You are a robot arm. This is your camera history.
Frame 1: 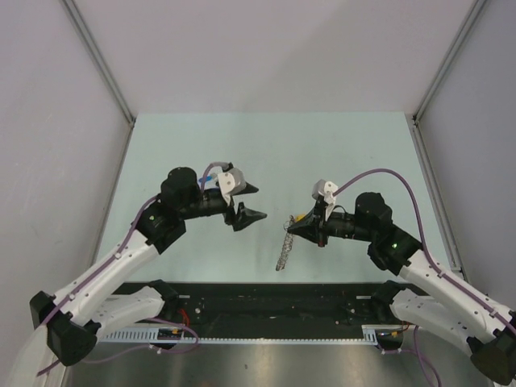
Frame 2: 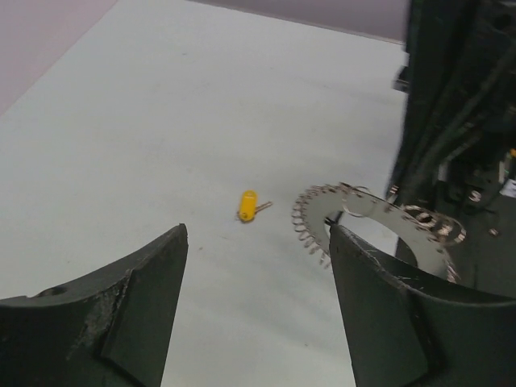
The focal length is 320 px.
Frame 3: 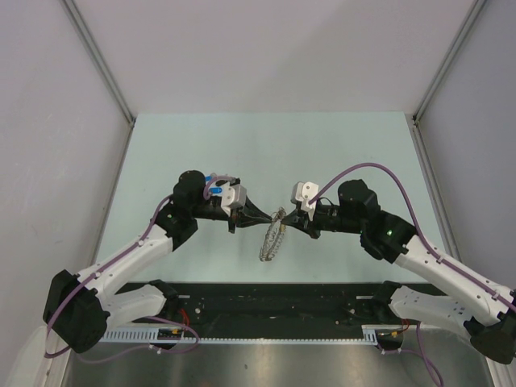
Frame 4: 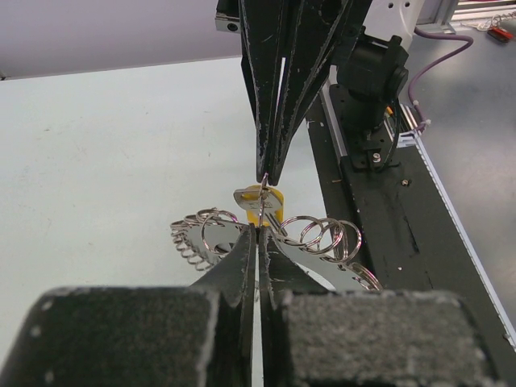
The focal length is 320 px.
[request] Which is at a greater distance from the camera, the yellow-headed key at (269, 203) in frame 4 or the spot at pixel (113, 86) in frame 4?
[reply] the spot at pixel (113, 86) in frame 4
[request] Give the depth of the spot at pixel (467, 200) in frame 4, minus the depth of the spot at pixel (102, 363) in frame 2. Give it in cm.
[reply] 36 cm
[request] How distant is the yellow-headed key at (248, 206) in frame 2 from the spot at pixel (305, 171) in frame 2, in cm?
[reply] approx. 11 cm
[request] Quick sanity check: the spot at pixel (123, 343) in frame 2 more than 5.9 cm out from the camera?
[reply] yes
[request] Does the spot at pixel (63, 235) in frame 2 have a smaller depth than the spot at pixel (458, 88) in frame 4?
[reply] yes
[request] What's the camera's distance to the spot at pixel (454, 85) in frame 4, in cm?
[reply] approx. 57 cm
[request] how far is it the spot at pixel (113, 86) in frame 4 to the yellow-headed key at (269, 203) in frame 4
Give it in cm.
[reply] approx. 59 cm
